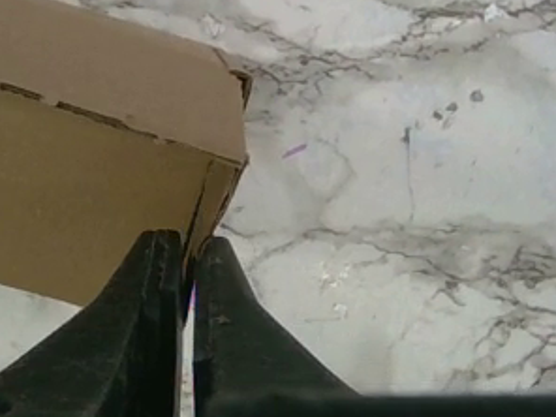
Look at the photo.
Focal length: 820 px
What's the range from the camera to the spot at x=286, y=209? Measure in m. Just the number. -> 0.369
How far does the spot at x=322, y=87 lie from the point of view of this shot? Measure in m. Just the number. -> 0.358
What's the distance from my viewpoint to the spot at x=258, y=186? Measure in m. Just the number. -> 0.365
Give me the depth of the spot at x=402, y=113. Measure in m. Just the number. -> 0.364
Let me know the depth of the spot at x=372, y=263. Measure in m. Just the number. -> 0.378
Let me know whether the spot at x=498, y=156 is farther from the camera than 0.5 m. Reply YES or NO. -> NO
